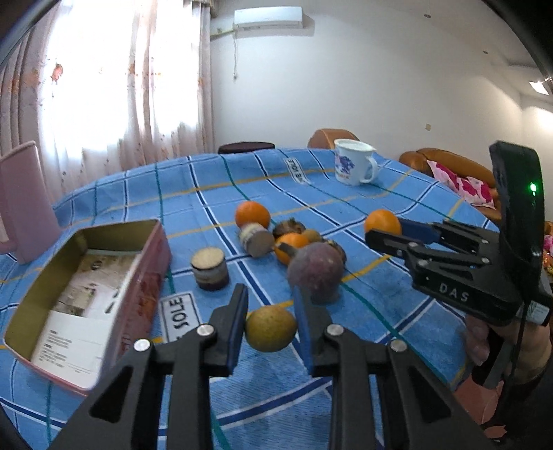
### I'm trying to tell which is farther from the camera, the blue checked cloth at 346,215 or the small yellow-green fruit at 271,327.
The blue checked cloth, I'd say.

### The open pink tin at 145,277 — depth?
Approximately 15.8 centimetres.

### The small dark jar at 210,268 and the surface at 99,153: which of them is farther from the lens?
The surface at 99,153 is the more distant one.

